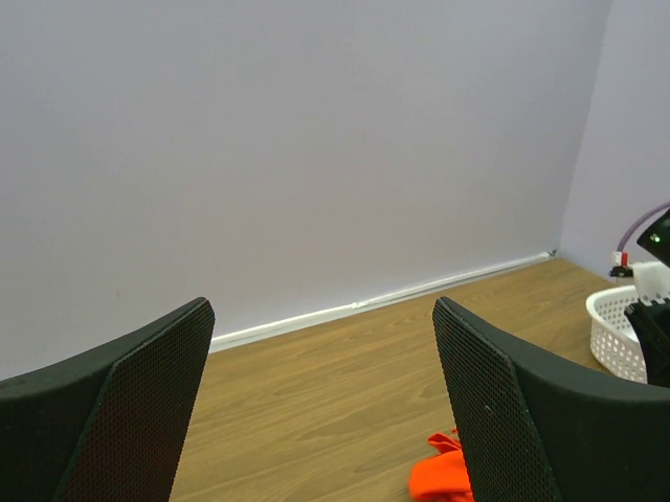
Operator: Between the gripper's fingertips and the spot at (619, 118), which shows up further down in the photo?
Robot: The gripper's fingertips.
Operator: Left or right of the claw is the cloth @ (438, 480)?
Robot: Right.
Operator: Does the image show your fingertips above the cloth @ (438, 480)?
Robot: Yes.
